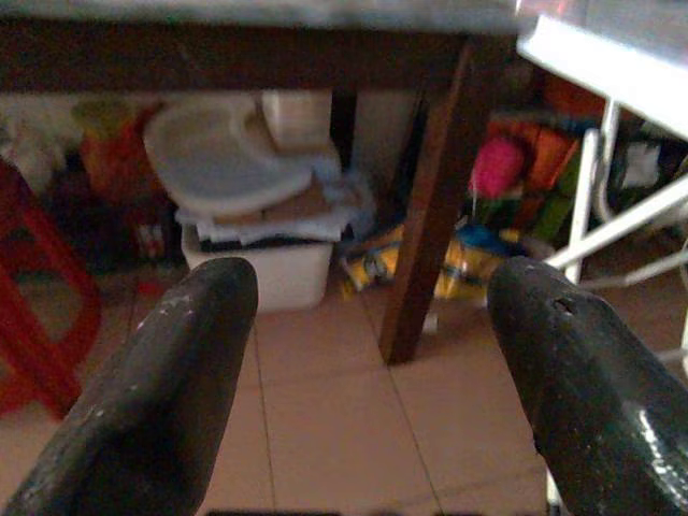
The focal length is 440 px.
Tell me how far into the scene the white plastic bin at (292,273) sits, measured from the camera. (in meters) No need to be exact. 0.95
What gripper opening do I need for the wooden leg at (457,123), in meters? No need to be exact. 0.07
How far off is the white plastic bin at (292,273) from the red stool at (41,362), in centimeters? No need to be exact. 47
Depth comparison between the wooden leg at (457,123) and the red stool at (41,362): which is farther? red stool
